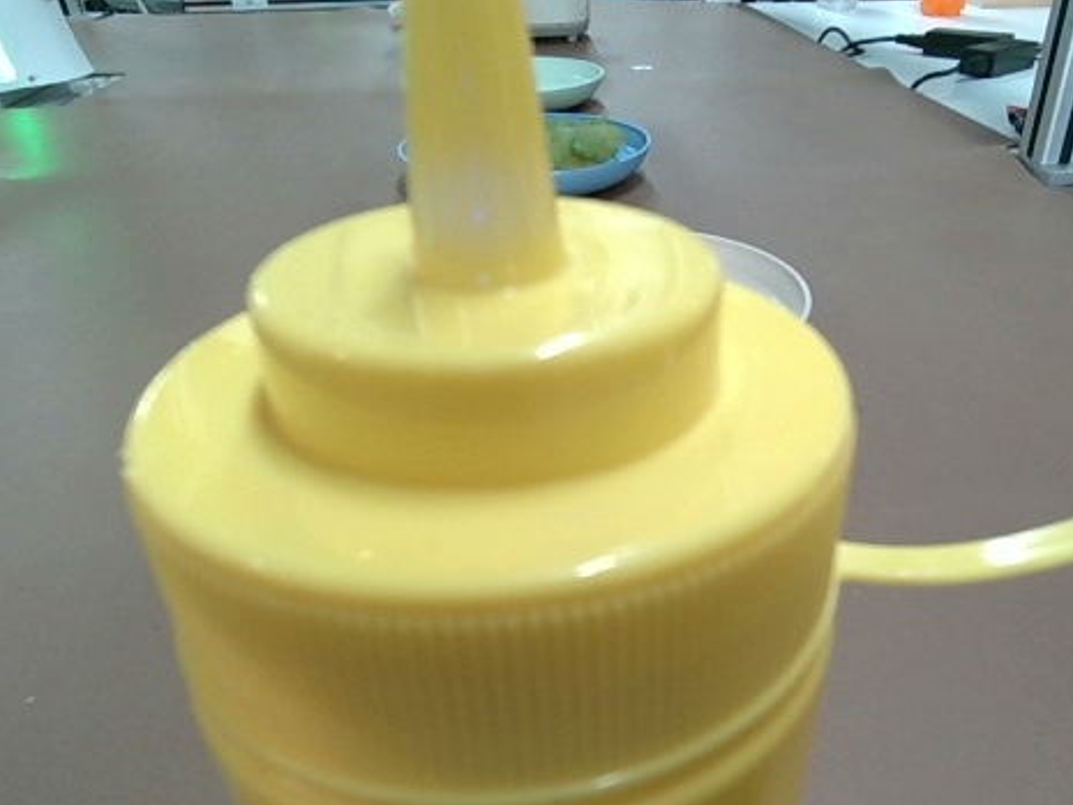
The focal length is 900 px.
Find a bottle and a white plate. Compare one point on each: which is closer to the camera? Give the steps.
Bottle: pixel (481, 501), depth ≈ 7.0 cm
White plate: pixel (753, 268), depth ≈ 50.4 cm
Compare the depths: 7.0 < 50.4
Closer to the camera: bottle
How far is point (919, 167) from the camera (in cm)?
70.8
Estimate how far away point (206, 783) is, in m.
0.24
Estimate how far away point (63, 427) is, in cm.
39.6
